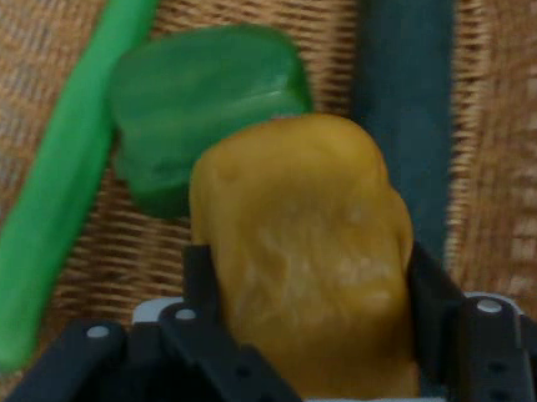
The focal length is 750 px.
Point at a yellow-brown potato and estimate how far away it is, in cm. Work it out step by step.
Pixel: (304, 222)
Endpoints: (215, 264), (409, 252)
Size in the image = sqrt((409 - 215)^2 + (264 - 252)^2) = 194 px
Actual size: about 4.5 cm
Depth = focal length * actual size / size in the image = 750 * 4.5 / 194 = 17.4 cm
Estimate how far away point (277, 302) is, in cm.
16.3
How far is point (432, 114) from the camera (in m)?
0.275
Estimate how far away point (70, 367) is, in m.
0.129
